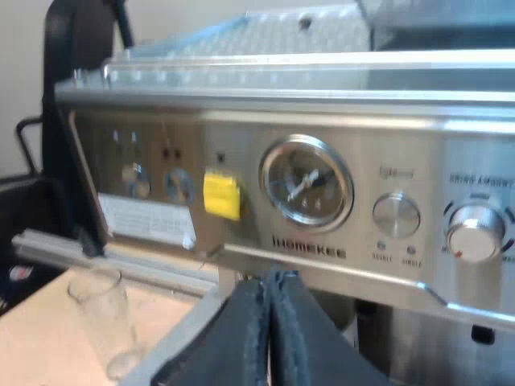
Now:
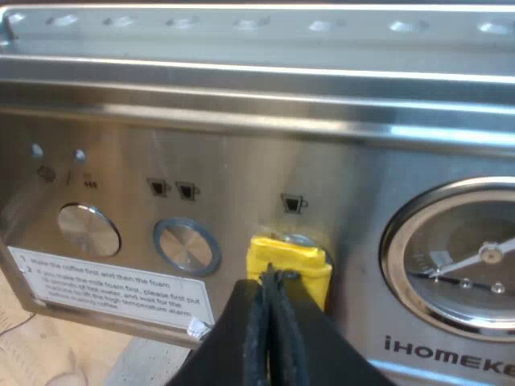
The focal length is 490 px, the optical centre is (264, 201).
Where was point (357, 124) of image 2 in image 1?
[265, 117]
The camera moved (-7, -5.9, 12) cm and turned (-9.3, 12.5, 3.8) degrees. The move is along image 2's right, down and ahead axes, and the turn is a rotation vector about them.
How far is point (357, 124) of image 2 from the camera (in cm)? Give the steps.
Match in image 1: (265, 117)
Lens distortion: small
Without the rotation = (265, 117) rotated by (9.3, -12.5, -3.8) degrees = (145, 32)
Disparity in x = 145 - 357 = -212 px
Pixels from centre = 145 - 264 = -119 px
Depth = (focal length * move right - pixels from centre * move ahead) / disparity = (490 * (-7) - (-119) * 12) / (-212) = (-3430 - (-1428)) / (-212) = -2002 / (-212) = 9.4 cm
